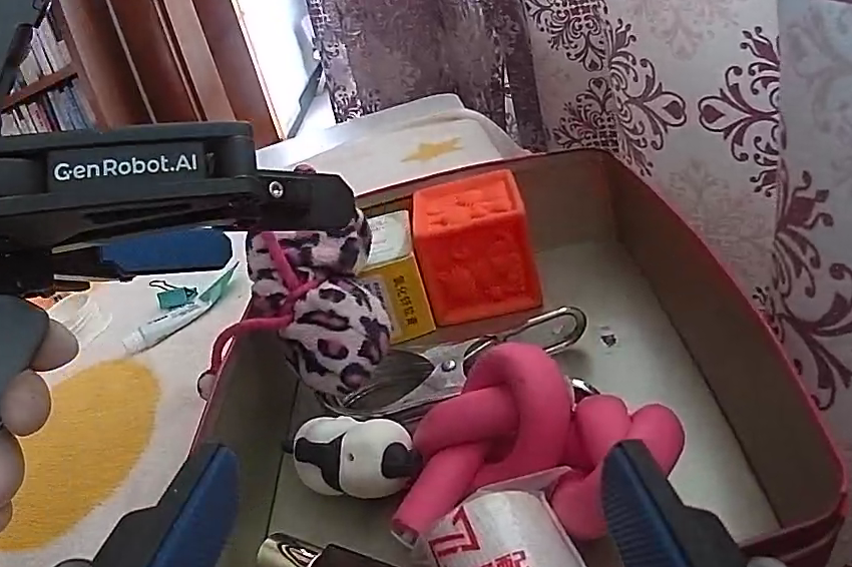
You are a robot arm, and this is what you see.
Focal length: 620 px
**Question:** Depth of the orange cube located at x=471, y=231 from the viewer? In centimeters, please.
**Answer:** 27.3 cm from the camera.

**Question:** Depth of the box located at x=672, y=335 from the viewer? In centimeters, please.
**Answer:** 24.9 cm from the camera.

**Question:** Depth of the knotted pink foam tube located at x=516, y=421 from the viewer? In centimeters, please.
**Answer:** 18.4 cm from the camera.

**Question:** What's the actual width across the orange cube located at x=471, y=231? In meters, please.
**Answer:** roughly 0.052 m

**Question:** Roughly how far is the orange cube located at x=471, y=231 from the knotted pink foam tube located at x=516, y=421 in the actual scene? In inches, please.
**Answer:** It comes to 4.4 in.

